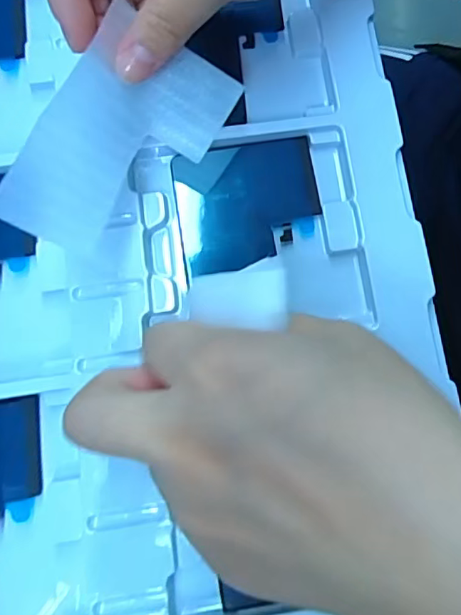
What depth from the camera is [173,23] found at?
0.182m

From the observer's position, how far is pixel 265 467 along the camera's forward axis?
154 mm

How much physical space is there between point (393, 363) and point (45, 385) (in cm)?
14.5

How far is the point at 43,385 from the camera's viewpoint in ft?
0.766

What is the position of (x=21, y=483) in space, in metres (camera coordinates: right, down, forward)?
(-0.085, 0.070, 0.238)

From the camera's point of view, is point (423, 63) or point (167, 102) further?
point (423, 63)

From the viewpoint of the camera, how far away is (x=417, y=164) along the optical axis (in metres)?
0.402

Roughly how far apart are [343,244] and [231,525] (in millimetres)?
128

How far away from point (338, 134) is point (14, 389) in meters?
0.181

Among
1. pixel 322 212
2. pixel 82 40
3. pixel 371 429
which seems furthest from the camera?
pixel 322 212

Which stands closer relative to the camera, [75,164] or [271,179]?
[75,164]

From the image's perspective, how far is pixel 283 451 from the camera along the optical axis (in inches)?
5.93

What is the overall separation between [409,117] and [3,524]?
1.274 ft

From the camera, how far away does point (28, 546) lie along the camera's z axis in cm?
23.5

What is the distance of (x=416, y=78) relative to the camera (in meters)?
0.428

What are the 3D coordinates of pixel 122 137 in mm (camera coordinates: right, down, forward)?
(-44, -69, 207)

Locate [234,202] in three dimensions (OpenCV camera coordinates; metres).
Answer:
(0.002, -0.050, 0.242)

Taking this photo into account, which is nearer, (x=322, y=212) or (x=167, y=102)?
(x=167, y=102)

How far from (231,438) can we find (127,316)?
0.312 feet

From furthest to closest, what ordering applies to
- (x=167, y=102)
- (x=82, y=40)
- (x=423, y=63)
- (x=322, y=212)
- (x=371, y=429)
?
(x=423, y=63) → (x=322, y=212) → (x=167, y=102) → (x=82, y=40) → (x=371, y=429)

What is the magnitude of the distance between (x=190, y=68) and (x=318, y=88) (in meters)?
0.073

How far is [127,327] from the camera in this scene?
0.234 metres

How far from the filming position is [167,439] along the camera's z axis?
0.169 metres
